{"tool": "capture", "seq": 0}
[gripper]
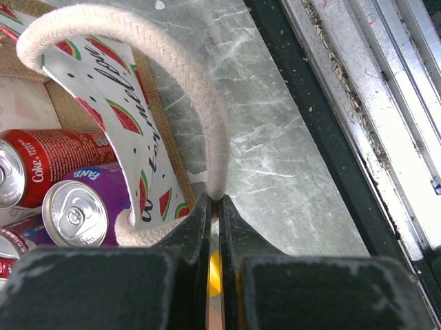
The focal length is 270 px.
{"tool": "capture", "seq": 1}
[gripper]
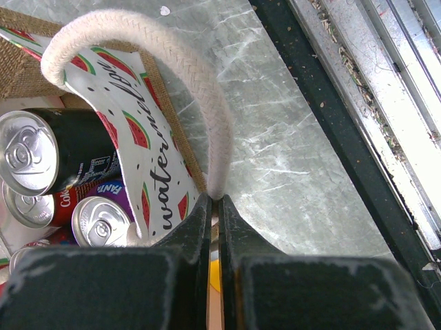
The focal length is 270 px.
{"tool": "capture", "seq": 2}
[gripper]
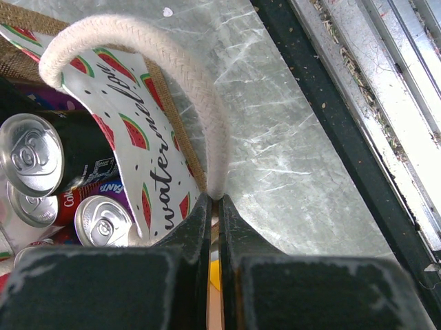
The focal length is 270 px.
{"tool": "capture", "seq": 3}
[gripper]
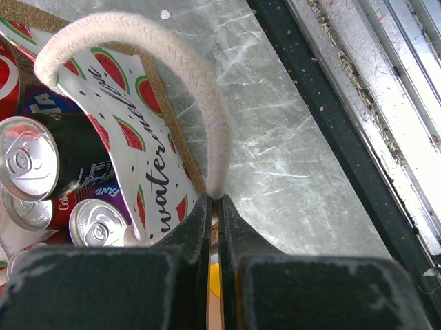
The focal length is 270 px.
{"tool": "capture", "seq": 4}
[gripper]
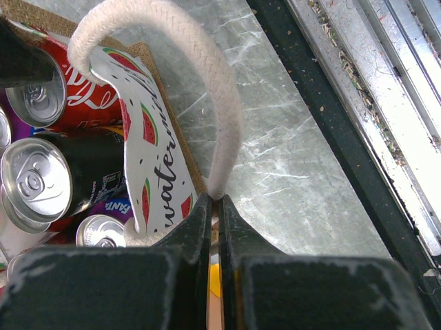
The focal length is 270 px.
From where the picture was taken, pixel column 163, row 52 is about 276mm away.
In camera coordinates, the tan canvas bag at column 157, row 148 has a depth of 189mm.
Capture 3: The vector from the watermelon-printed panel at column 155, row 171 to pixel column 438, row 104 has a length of 233mm.
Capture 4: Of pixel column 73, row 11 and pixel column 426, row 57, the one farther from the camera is pixel column 73, row 11.
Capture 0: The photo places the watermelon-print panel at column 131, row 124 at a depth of 175mm.
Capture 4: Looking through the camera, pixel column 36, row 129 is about 203mm away.
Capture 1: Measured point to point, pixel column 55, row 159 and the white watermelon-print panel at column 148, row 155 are 53mm apart.
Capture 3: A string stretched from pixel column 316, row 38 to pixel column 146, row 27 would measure 193mm.
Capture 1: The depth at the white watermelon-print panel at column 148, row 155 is 173mm.
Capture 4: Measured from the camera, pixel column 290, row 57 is 259mm away.
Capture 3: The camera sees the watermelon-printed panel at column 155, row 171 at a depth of 180mm.
